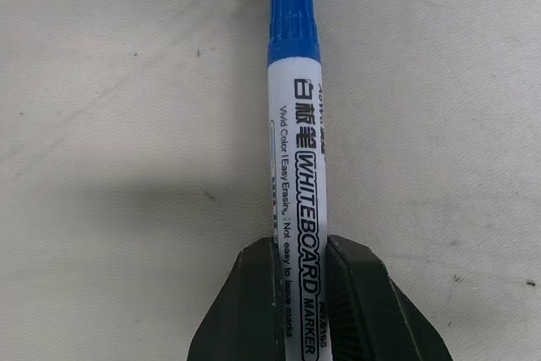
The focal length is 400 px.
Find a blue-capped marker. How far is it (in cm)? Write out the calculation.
Location: (295, 122)
Opposite edges: (272, 214), (326, 211)
Apparent span = √((326 - 272)² + (214 - 211)²) = 54 px
True span ≈ 1.2 cm
Depth = focal length × true span / apparent span = 400 × 1.2 / 54 = 8.9 cm
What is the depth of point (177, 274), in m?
0.108
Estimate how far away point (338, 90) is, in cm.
10.9
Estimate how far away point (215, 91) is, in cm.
10.9
